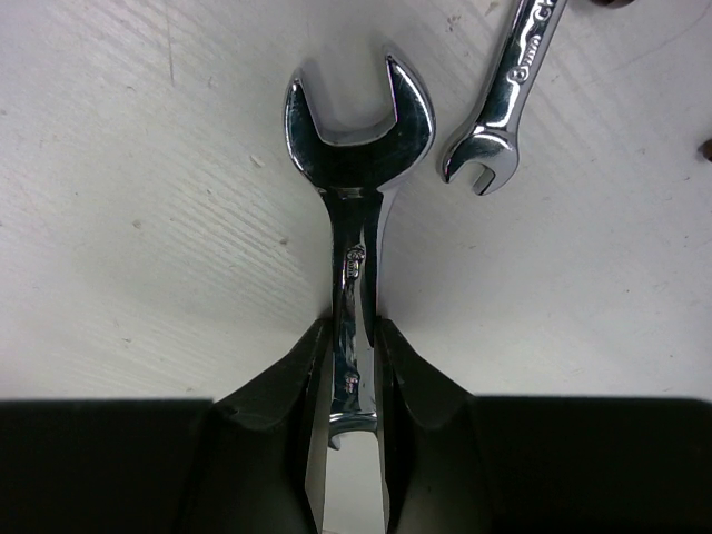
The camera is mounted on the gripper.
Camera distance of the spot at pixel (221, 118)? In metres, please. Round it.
Looks like 0.10 meters.

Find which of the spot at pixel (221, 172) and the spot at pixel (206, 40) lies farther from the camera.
the spot at pixel (221, 172)

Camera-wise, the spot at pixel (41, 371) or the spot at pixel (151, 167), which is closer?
The spot at pixel (151, 167) is the nearer one.

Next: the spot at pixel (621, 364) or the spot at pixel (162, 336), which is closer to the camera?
I'd say the spot at pixel (162, 336).

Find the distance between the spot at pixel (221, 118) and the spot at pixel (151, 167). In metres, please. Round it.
They're about 0.02 meters apart.

